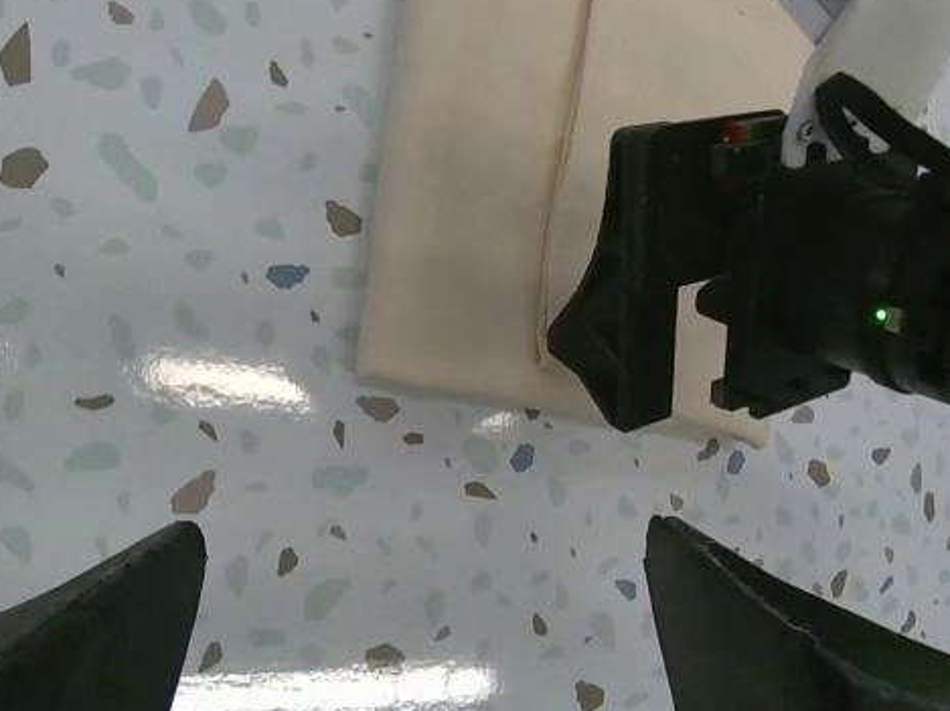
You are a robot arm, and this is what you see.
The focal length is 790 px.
Operator: On which side, left or right, of the fingers is the wrap at pixel 497,148?
Robot: right
Operator: Compute the distance along the gripper's forward axis from the finger tips to the wrap at pixel 497,148.
Robot: 254 millimeters
